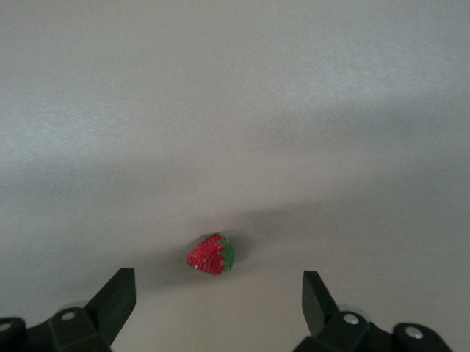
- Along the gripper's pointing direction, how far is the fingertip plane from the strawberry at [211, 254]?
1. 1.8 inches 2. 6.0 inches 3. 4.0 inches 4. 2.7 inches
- 1. 1.8 inches
